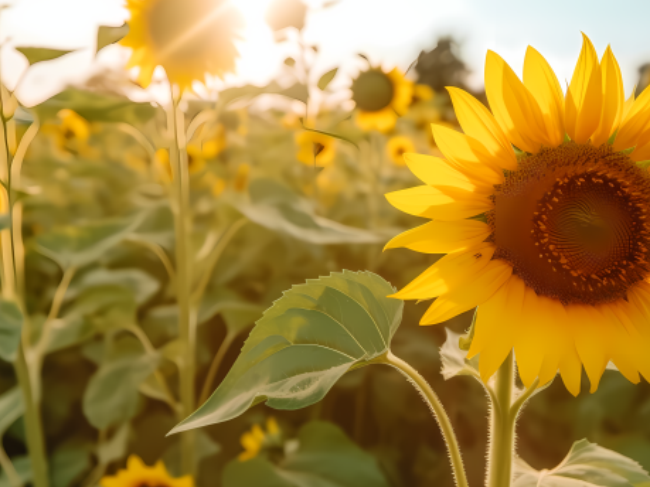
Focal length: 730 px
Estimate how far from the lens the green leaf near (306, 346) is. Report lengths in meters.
Roughly 0.323 m.

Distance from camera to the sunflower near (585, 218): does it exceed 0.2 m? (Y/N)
Y

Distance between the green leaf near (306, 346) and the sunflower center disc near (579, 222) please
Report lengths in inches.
About 6.3 in, straight-line.

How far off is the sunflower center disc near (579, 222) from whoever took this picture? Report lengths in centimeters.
About 37.7 cm from the camera.

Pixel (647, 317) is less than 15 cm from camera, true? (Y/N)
N

